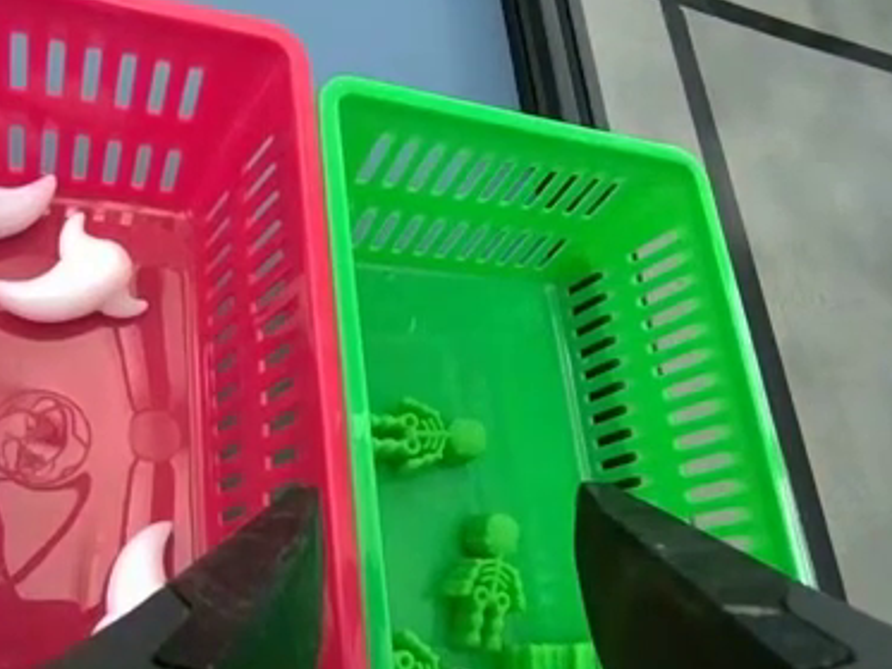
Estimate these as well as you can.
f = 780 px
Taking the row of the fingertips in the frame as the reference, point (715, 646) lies below it.
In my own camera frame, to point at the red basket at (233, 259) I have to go up.
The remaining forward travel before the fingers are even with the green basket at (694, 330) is 0.101 m.
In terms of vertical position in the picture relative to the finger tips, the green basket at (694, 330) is further up.
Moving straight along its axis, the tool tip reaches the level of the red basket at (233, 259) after 0.085 m.
